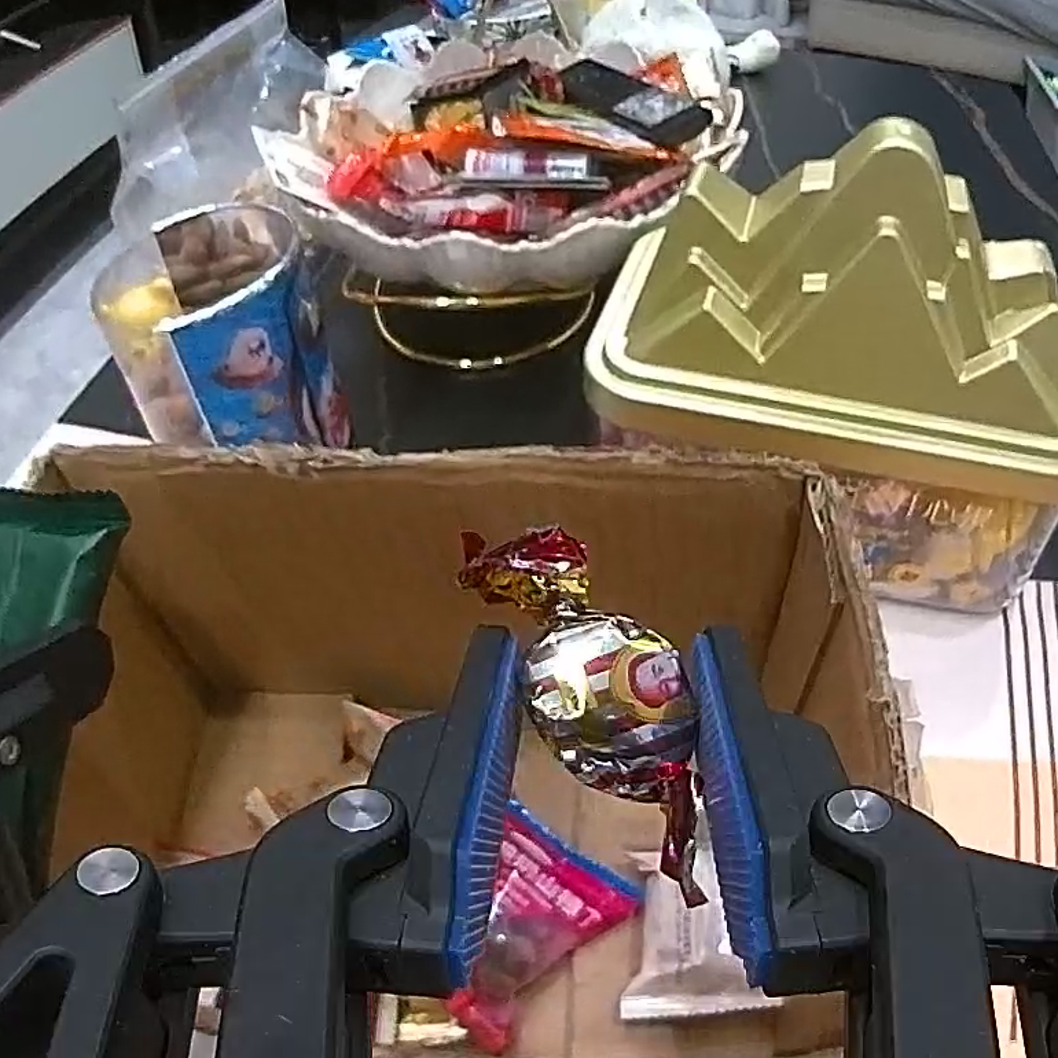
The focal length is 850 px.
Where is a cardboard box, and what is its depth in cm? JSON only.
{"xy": [290, 581], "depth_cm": 25.7}
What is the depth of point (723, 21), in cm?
217.4
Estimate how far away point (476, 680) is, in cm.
10.5
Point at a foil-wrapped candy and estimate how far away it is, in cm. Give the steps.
Position in the image: (610, 706)
Edges: (546, 743), (676, 651)
Size in the image = sqrt((676 - 546)**2 + (743 - 651)**2) = 159 px
True size ~ 2.2 cm
Distance = focal length * true size / size in the image = 850 * 2.2 / 159 = 11.8 cm
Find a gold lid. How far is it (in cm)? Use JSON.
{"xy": [840, 315], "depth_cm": 29.1}
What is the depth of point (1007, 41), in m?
1.485
